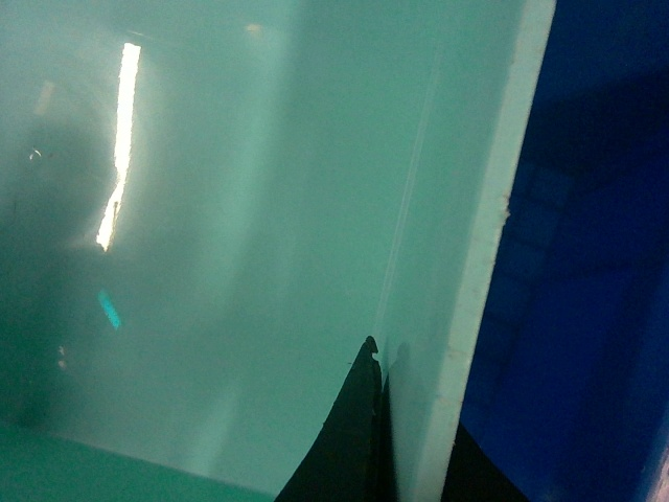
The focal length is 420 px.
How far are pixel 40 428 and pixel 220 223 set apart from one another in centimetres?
10.7

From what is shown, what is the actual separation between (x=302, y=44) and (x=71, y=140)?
98 mm

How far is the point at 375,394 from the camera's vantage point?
0.261 feet

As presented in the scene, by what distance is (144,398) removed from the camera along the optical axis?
0.162 metres

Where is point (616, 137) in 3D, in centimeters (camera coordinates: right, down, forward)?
(16.6, -7.3, 24.6)

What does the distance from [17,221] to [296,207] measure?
112mm

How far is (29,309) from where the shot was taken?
166 mm

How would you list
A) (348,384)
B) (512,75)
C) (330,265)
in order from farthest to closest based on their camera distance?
(330,265)
(348,384)
(512,75)

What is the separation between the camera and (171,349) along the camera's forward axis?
16.2 cm

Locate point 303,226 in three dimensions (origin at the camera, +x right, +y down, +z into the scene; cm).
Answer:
(-1.3, -1.3, 15.8)

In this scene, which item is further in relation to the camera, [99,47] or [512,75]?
[99,47]

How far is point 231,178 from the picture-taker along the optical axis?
0.157 meters

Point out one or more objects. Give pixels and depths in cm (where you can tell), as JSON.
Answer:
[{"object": "tub wall", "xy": [260, 208], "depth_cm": 15.7}, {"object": "crate", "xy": [585, 261]}]

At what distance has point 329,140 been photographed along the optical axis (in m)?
0.158

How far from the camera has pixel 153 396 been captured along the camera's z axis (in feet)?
0.531

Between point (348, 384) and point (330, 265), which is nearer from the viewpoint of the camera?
point (348, 384)

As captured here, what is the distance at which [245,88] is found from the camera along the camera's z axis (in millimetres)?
159

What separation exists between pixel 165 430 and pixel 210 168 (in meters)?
0.102
